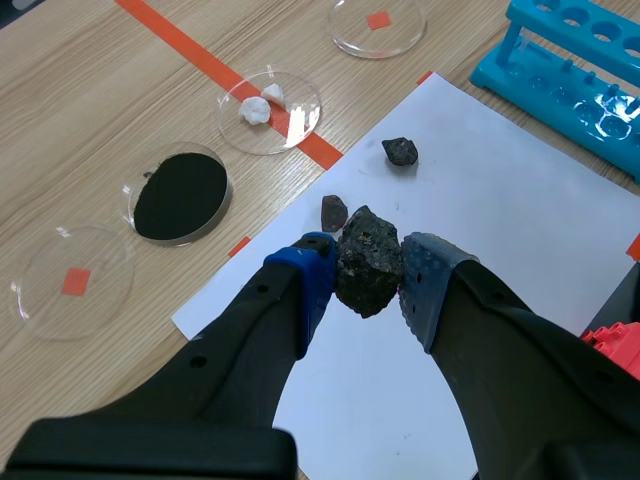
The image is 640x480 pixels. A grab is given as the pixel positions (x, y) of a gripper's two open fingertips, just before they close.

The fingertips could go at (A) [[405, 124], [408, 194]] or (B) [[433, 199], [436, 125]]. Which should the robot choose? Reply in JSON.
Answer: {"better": "A", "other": "misses"}

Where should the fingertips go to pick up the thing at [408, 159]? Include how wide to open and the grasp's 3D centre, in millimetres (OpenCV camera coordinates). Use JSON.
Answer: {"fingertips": [[397, 136], [400, 181]], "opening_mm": 41, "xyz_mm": [58, -68, 302]}

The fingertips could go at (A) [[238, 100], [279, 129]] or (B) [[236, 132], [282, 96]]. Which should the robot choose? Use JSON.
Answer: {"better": "A", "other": "blocked"}

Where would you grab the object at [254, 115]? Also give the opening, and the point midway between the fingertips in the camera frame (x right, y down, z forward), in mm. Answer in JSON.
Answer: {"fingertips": [[223, 108], [291, 121]], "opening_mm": 62, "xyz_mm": [-56, -111, 330]}

